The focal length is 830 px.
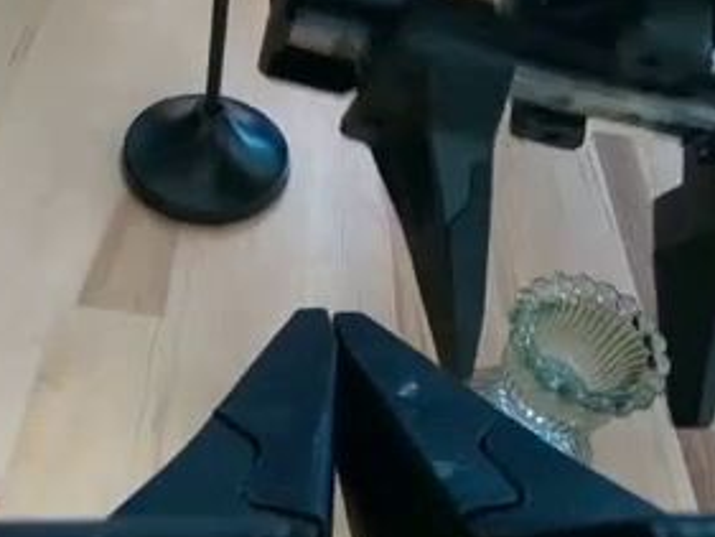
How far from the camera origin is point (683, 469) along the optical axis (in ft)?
0.976

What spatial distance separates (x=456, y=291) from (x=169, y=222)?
0.157 m

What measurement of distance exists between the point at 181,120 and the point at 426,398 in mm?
265

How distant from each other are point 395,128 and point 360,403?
0.427 ft

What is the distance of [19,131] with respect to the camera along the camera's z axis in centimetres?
32.6

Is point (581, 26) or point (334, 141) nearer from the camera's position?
point (581, 26)

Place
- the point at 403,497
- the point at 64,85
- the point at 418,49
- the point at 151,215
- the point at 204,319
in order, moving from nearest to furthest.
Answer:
the point at 403,497 < the point at 418,49 < the point at 204,319 < the point at 151,215 < the point at 64,85

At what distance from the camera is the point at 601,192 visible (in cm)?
37.5

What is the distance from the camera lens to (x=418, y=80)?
19.4 centimetres

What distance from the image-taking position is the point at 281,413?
0.248 ft

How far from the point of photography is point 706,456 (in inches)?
11.91

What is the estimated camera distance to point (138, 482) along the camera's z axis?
0.828 ft

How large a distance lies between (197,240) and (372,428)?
240mm

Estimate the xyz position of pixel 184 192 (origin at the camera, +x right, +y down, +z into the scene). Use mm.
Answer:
(-67, -29, 312)

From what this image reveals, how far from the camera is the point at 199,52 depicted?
0.378 metres

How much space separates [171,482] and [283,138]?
0.956 ft

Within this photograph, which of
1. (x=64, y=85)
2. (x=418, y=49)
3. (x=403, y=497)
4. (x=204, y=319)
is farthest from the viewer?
(x=64, y=85)

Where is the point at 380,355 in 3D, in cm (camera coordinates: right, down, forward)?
(0.2, 0.9, 9.1)

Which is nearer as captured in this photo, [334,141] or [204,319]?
[204,319]

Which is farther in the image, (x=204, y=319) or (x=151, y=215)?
(x=151, y=215)

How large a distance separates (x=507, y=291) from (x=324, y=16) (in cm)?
16.6

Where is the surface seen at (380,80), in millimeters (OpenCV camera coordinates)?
(5, -46, 199)

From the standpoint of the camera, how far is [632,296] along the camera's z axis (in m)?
0.340
